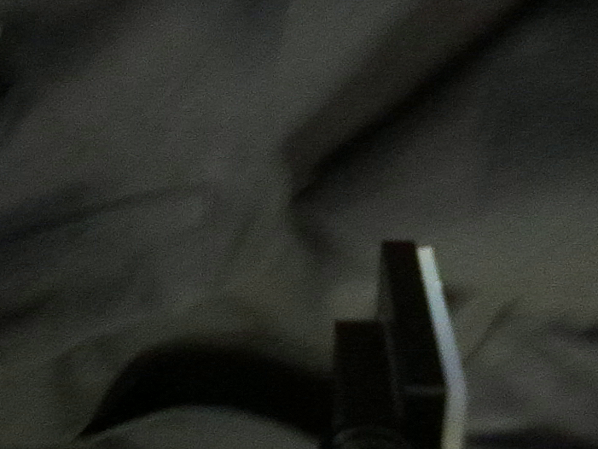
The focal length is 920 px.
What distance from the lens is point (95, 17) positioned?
17.2cm

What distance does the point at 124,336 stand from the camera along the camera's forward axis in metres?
0.234

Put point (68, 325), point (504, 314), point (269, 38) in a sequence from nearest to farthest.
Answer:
1. point (269, 38)
2. point (68, 325)
3. point (504, 314)

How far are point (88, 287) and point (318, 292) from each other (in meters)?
0.060

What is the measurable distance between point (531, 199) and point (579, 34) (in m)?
0.034

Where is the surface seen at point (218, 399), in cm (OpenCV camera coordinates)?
(-2.2, 4.8, 24.8)

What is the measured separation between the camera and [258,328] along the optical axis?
0.802 feet

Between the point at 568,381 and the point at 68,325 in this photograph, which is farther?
the point at 568,381

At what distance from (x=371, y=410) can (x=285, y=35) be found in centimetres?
8.8

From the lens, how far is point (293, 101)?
18.9 centimetres

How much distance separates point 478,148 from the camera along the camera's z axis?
19.3 centimetres

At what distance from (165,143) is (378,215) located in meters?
0.049

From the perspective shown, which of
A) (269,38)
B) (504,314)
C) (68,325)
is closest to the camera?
(269,38)

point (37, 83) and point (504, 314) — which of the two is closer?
point (37, 83)

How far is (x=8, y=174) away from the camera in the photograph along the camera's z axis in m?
0.188

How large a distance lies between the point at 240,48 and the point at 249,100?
1.3 cm

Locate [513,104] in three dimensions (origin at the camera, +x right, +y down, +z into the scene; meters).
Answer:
(0.043, -0.024, 0.188)

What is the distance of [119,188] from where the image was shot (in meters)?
0.194

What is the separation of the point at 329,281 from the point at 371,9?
75 millimetres

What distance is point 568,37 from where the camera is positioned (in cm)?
18.2

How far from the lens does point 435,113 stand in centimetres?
19.3

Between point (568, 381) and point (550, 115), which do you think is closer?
point (550, 115)

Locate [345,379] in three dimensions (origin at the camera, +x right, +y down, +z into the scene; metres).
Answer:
(0.006, 0.020, 0.121)
